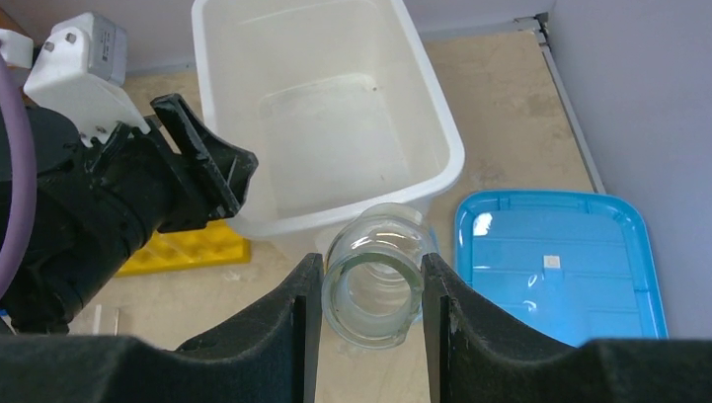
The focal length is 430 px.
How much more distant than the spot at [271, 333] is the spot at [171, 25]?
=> 0.568 m
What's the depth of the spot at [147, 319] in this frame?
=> 0.529 m
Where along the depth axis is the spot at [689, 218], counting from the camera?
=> 0.453 m
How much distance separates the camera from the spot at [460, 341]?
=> 0.076 m
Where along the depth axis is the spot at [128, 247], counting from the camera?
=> 0.263 m
